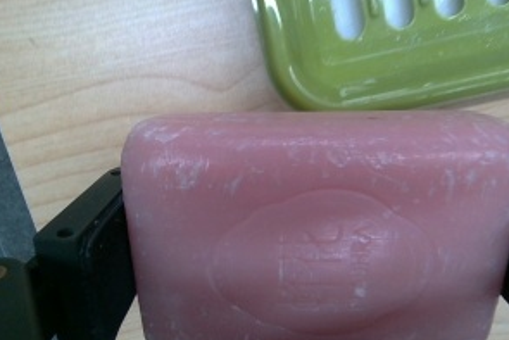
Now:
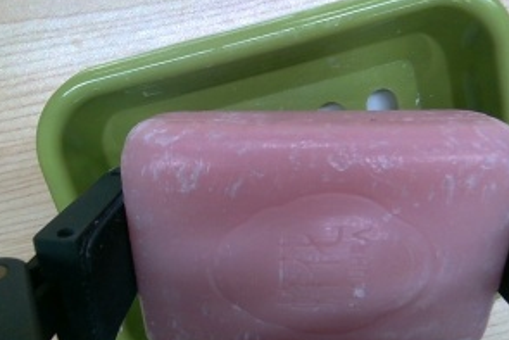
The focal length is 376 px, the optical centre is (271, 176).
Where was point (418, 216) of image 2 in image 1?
moved
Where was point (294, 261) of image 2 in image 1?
moved
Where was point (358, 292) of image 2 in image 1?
moved
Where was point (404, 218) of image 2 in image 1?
moved
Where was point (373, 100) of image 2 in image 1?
out of view
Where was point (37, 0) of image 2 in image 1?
out of view
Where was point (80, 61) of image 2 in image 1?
out of view
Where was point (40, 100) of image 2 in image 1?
out of view
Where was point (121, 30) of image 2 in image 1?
out of view
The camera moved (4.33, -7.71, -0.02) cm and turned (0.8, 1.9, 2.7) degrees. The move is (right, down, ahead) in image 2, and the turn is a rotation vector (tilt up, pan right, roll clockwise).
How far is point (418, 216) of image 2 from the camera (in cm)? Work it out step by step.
Match in image 1: it moved, so can't triangulate
Depth by eye ≈ 7.2 cm
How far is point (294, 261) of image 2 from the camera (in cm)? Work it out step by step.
Match in image 1: it moved, so can't triangulate
Depth by eye ≈ 7.5 cm
